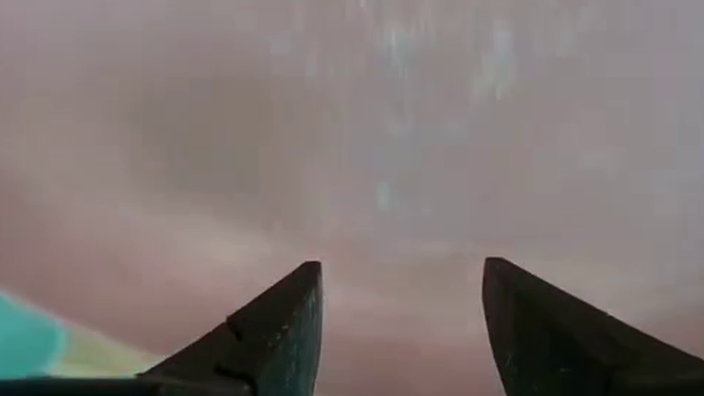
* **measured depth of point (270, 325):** 2.9 inches
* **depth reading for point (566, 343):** 2.7 inches
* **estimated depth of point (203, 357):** 2.5 inches
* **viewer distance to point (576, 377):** 2.6 inches
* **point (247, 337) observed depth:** 2.7 inches
